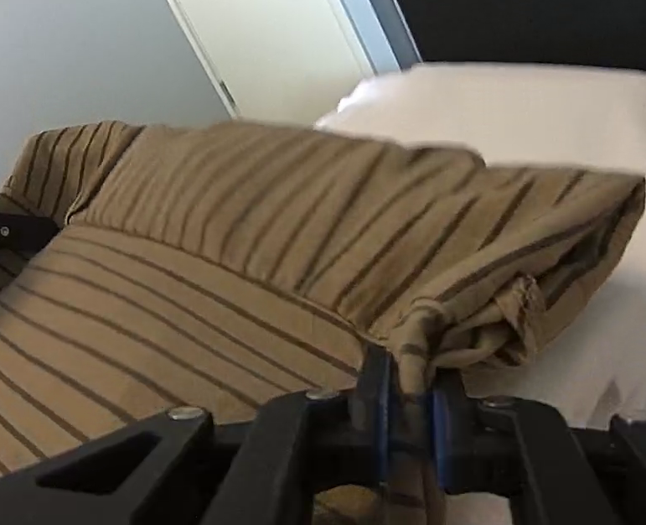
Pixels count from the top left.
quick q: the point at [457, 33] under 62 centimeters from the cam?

No.

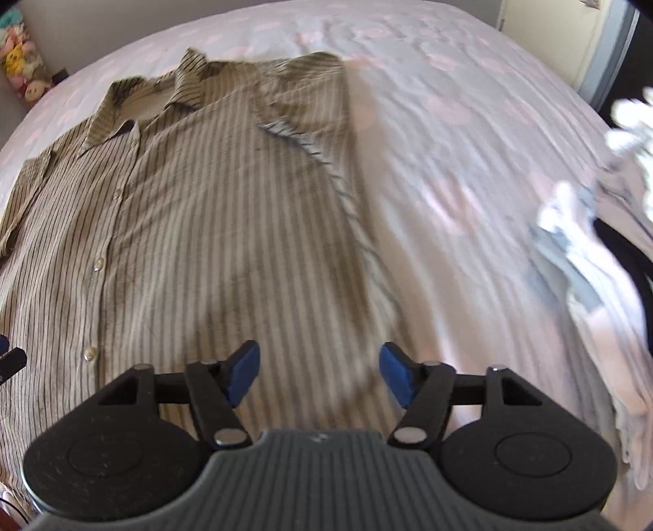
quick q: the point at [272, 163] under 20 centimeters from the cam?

No.

